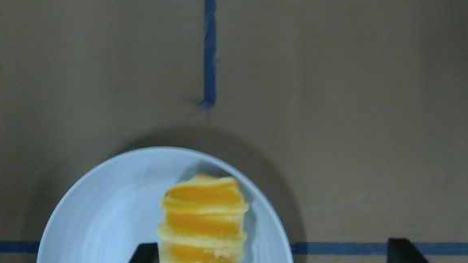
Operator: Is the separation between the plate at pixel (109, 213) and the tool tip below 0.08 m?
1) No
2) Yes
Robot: 1)
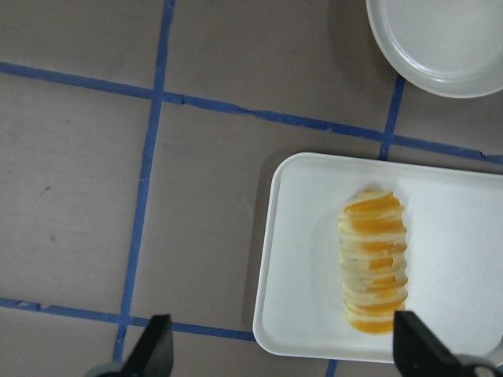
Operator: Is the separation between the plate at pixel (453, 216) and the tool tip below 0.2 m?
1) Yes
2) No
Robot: 2)
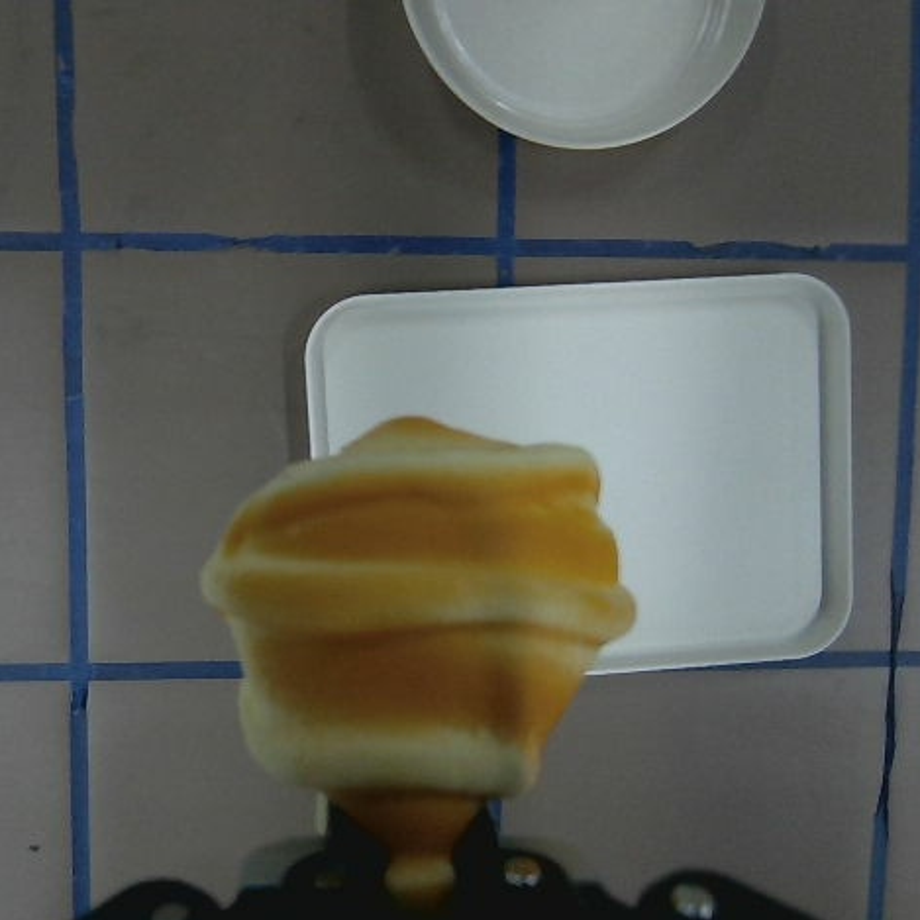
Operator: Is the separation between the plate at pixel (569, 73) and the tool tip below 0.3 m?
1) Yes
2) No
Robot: 2)
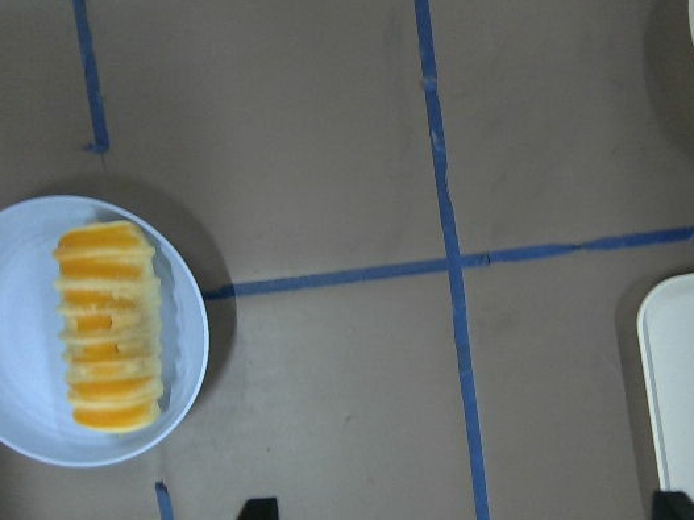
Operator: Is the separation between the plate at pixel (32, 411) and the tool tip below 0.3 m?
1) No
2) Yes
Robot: 1)
